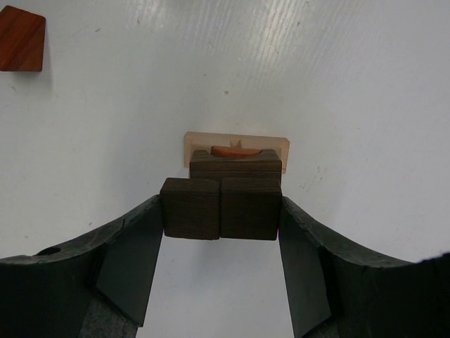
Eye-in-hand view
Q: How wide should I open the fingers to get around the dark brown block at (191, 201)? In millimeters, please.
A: 28mm
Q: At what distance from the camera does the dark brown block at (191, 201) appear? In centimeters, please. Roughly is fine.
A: 14cm
